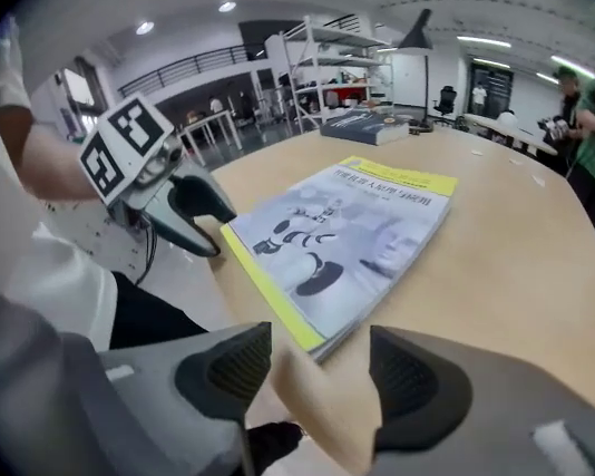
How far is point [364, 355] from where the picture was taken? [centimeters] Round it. 10 cm.
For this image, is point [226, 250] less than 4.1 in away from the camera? No.
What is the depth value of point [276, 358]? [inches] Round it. 4 in.
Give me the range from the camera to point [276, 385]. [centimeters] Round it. 10 cm.
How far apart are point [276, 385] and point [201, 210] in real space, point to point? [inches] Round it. 10 in.
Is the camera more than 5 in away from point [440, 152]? Yes.
